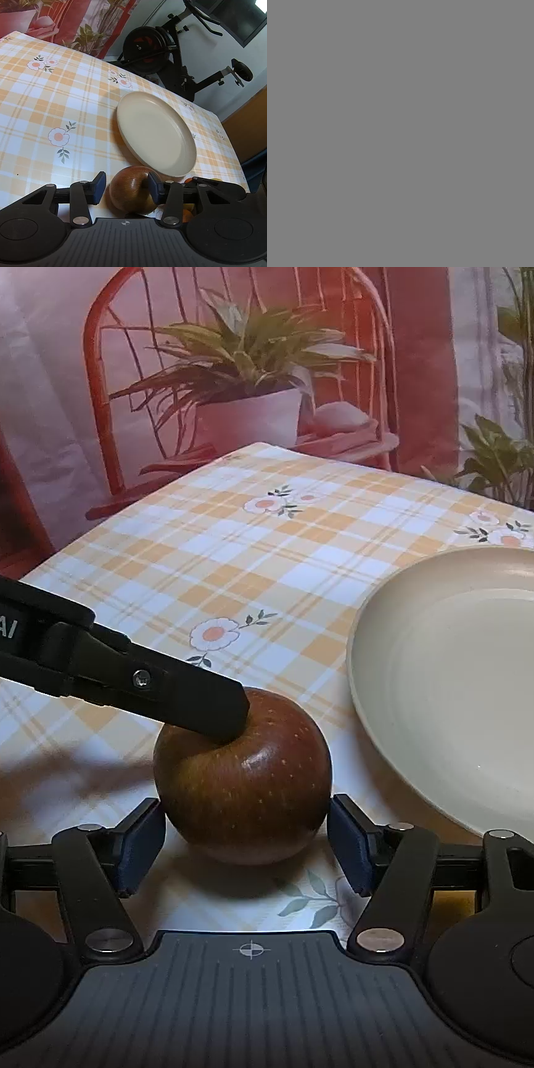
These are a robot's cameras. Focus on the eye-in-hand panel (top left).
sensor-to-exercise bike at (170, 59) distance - 122.9 centimeters
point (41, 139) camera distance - 18.0 centimeters
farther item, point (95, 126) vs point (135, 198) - point (95, 126)
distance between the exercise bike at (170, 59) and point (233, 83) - 64.5 centimeters
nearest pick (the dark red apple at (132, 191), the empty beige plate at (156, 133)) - the dark red apple
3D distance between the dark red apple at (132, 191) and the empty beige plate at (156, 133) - 18.3 centimeters
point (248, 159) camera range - 81.9 centimeters
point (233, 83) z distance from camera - 117.5 centimeters
